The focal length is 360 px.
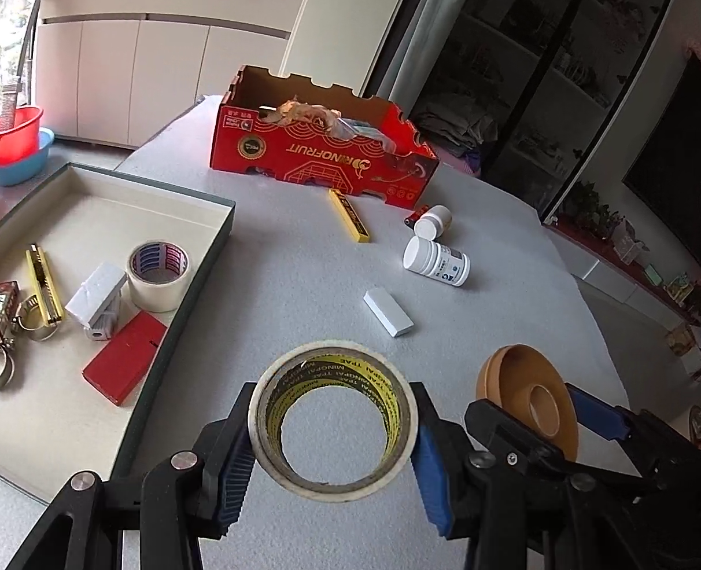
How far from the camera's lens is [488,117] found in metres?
1.13

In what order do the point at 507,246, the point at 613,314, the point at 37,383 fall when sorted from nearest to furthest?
the point at 37,383
the point at 507,246
the point at 613,314

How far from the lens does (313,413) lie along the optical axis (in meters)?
0.24

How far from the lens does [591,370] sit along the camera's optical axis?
0.41 m

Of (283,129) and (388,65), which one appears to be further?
(388,65)

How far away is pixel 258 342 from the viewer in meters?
0.26

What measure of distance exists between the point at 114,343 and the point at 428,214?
378mm

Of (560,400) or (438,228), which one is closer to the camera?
(560,400)

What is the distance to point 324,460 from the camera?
0.21 meters

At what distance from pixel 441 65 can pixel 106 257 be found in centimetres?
141.1

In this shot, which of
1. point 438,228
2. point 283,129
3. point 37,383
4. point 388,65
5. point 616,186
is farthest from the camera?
point 616,186

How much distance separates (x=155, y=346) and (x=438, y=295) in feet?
0.93

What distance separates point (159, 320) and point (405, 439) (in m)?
0.22

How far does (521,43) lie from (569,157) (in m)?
0.64

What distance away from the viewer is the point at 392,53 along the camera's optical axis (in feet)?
2.93

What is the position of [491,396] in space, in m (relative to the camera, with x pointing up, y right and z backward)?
(-0.051, 0.067, -0.152)

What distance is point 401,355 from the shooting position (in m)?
0.30

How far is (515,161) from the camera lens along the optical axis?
1.46 m

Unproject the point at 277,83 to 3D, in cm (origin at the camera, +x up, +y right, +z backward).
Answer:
(35.4, -12.2, -54.0)

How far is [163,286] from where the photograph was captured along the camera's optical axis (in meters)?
0.22

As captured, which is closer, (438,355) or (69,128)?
(438,355)

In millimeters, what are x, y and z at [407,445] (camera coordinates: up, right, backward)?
(-41, 15, -84)

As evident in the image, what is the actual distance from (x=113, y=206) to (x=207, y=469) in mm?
331
